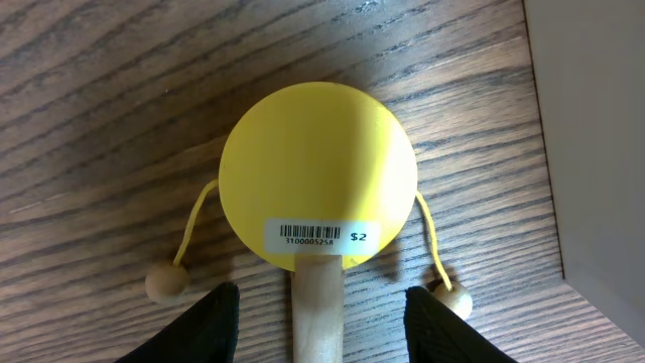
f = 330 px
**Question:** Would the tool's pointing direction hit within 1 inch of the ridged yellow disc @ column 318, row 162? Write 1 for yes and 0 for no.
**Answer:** 0

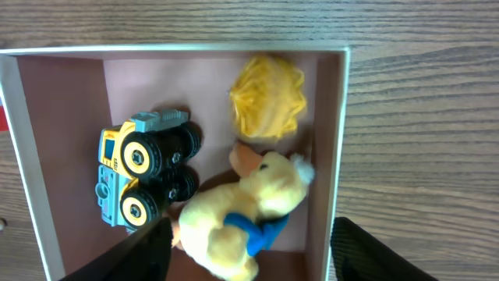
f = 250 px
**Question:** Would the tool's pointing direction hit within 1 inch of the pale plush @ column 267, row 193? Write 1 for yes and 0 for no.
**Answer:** 0

